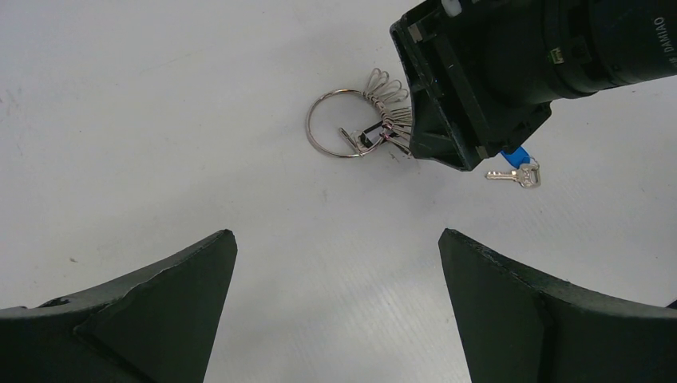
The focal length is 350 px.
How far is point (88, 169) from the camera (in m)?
0.33
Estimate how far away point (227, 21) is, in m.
0.40
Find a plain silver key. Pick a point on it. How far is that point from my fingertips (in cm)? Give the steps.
Where the fingertips would meet: pixel (339, 238), depth ≈ 14.9 cm
Plain silver key: pixel (525, 175), depth ≈ 33.6 cm
Forward = object depth - fingertip depth = 33.6 - 14.9 = 18.7 cm
Right of the fingertips ≈ 18.0 cm
Down from the fingertips ≈ -3.7 cm
Distance = √(forward² + right² + down²) = √(18.7² + 18.0² + (-3.7)²) = 26.2 cm
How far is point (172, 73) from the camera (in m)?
0.37
